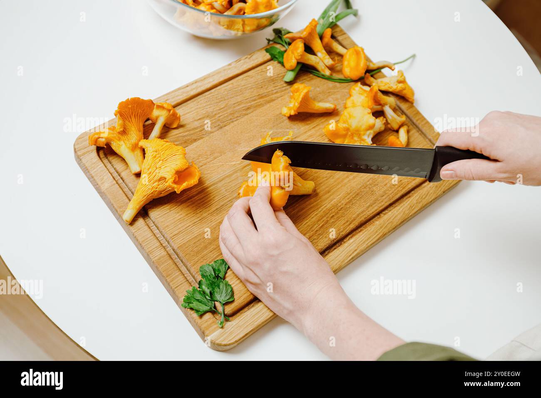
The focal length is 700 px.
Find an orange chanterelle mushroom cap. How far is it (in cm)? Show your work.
Position in the image: (161, 174)
Edge pixels: (124, 220), (183, 148)
Apparent size = √((183 - 124)² + (220 - 148)²) = 93 px
Real size ≈ 10.8 cm
Distance = focal length · real size / apparent size = 700 · 10.8 / 93 = 81.3 cm
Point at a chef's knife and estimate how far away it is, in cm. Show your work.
Position in the image: (363, 158)
Edge pixels: (246, 154), (487, 158)
Apparent size = √((487 - 246)² + (158 - 154)²) = 241 px
Real size ≈ 27.9 cm
Distance = focal length · real size / apparent size = 700 · 27.9 / 241 = 81.0 cm
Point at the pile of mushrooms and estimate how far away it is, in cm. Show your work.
Position in the image: (156, 150)
Edge pixels: (127, 99), (166, 194)
Apparent size = √((166 - 127)² + (194 - 99)²) = 103 px
Real size ≈ 12.2 cm
Distance = focal length · real size / apparent size = 700 · 12.2 / 103 = 82.9 cm
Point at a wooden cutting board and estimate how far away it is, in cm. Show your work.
Position in the image: (217, 156)
Edge pixels: (109, 207), (434, 142)
Apparent size = √((434 - 109)² + (207 - 142)²) = 331 px
Real size ≈ 40.9 cm
Distance = focal length · real size / apparent size = 700 · 40.9 / 331 = 86.5 cm
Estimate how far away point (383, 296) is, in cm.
84.1
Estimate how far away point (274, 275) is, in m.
0.775
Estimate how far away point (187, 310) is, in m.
0.786
